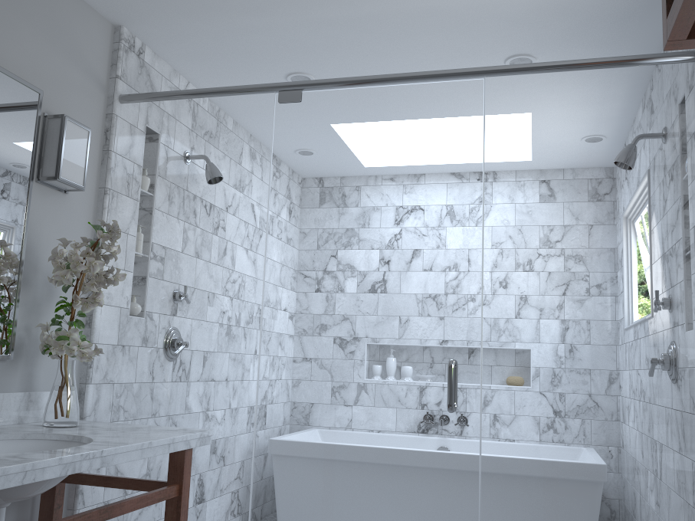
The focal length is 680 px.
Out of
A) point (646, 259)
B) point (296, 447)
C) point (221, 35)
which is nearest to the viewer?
point (221, 35)

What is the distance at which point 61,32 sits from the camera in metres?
2.62

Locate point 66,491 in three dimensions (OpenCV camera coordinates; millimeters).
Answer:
(-1099, 903, 2642)

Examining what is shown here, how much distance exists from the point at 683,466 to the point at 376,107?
430 centimetres

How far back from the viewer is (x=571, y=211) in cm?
719

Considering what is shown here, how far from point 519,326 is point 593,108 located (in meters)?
2.32

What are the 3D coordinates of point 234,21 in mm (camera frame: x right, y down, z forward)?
(-476, -1012, 2872)

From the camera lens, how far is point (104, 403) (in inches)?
206

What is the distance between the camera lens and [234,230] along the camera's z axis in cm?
673

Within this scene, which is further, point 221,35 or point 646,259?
point 646,259

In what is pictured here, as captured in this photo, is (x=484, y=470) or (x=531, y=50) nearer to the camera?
(x=531, y=50)

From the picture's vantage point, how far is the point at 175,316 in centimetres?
584

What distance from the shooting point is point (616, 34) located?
2.86 metres

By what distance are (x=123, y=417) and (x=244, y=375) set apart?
120 cm

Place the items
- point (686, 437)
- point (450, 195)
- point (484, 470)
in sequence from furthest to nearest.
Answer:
point (450, 195), point (484, 470), point (686, 437)

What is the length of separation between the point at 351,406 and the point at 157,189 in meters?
2.76

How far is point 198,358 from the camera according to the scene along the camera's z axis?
5.76m

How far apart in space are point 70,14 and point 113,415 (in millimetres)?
3403

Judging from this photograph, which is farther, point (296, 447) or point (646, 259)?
point (646, 259)

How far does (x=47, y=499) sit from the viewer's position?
244cm

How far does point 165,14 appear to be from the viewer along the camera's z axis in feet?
9.33

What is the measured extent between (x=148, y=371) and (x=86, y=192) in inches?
118

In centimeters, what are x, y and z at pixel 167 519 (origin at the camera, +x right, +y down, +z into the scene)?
(-61, 88, 230)
